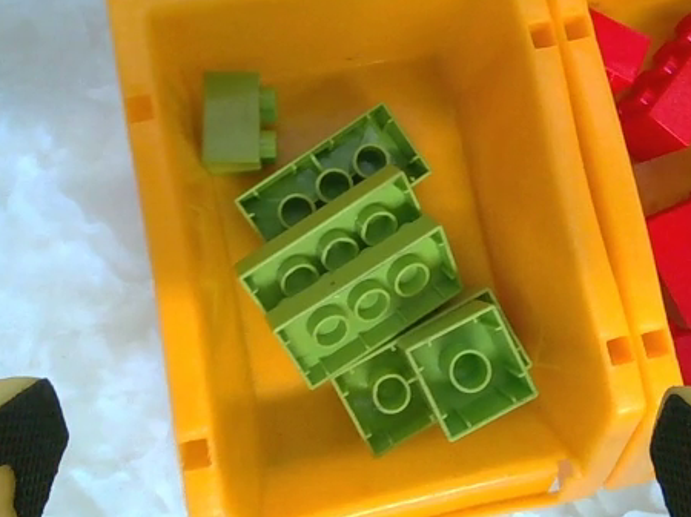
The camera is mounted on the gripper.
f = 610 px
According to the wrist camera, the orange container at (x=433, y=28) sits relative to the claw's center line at 3.1 cm up.
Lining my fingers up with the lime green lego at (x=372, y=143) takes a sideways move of 0.6 cm to the right.
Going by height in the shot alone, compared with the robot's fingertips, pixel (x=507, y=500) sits lower.
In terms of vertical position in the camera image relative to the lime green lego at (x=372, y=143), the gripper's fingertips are further down.
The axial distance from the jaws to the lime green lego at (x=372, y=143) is 13.4 cm.
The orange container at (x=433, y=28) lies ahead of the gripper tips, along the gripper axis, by 15.0 cm.
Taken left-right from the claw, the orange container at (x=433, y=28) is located 2.8 cm to the right.
